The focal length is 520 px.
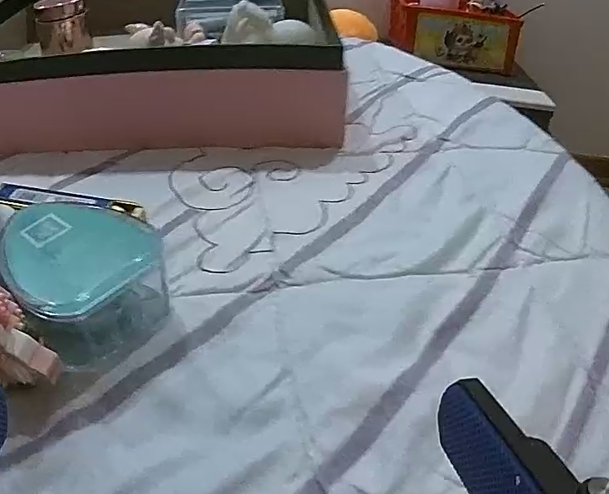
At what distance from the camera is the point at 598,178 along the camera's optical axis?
163.6cm

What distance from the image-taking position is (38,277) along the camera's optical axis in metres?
0.153

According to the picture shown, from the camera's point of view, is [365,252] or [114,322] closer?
[114,322]

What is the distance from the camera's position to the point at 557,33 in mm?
1343

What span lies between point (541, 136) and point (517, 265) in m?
0.140

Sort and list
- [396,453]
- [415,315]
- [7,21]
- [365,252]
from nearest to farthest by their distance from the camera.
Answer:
[396,453]
[415,315]
[365,252]
[7,21]

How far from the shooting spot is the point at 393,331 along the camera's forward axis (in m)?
0.178

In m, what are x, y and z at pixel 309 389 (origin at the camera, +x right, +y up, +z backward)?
(0.002, -0.045, -0.159)

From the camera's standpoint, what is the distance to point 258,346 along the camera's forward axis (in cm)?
17.1

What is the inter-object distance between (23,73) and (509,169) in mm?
268

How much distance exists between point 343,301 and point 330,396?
0.137 feet

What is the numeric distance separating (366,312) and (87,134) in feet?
0.596

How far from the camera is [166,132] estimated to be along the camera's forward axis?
264mm

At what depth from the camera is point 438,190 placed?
246mm

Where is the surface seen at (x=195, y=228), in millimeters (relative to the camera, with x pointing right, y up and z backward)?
(-47, 8, -217)

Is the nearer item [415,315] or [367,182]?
[415,315]

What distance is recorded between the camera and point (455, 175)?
0.841ft

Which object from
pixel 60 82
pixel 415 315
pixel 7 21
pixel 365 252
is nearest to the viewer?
pixel 415 315

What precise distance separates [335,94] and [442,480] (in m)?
0.191

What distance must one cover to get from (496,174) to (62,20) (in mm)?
326

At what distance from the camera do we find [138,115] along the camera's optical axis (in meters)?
0.257

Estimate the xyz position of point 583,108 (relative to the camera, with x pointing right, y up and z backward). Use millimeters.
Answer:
(950, 446, -1503)

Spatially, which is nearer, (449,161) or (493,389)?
(493,389)
